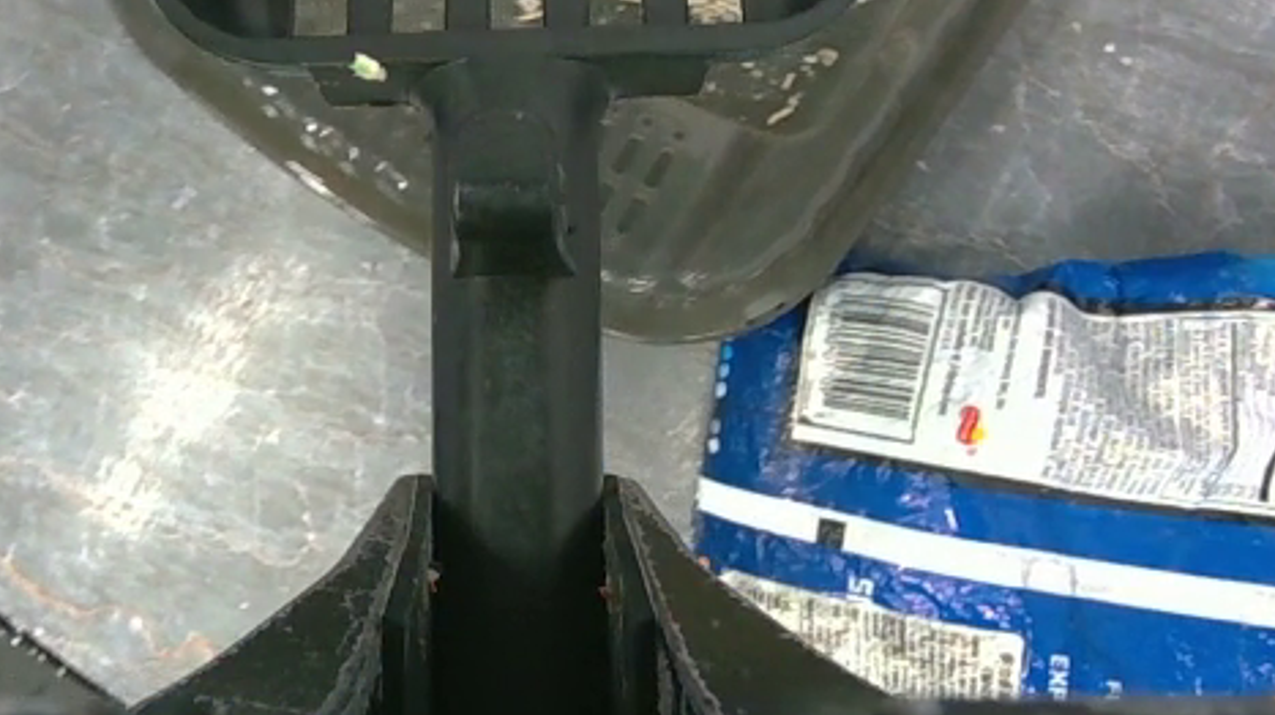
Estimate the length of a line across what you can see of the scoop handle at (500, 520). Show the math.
Physical size ≈ 2.0 cm
Opposite edges: (438, 521), (599, 520)
Size in pixels = √((599 - 438)² + (521 - 520)²) = 161 px
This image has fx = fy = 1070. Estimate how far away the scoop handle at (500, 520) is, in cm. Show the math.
Depth = focal length × physical size / size in pixels = 1070 × 2.0 / 161 = 13.3 cm
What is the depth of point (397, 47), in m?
0.14
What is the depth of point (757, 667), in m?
0.08
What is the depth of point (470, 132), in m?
0.12
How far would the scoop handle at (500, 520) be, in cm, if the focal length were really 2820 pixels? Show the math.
Depth = focal length × physical size / size in pixels = 2820 × 2.0 / 161 = 35.0 cm
